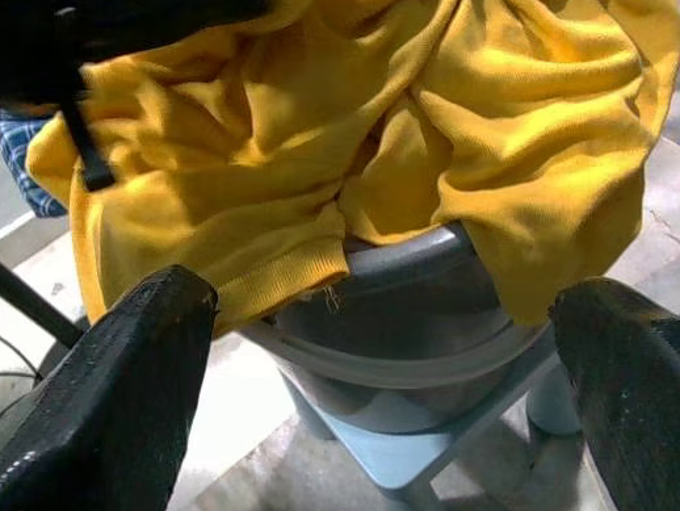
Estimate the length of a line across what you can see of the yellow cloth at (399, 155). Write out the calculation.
Physical size ≈ 27.8 cm
Opposite edges: (29, 155), (646, 155)
Apparent size = 646 - 29 = 617 px
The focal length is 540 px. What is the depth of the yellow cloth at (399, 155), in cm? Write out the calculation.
Distance from the camera = focal length × physical size / apparent size = 540 × 27.8 / 617 = 24.3 cm
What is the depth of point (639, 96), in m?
0.244
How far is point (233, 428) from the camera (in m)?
0.833
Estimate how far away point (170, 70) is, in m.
0.239
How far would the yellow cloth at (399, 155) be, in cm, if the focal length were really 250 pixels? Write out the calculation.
Distance from the camera = focal length × physical size / apparent size = 250 × 27.8 / 617 = 11.3 cm
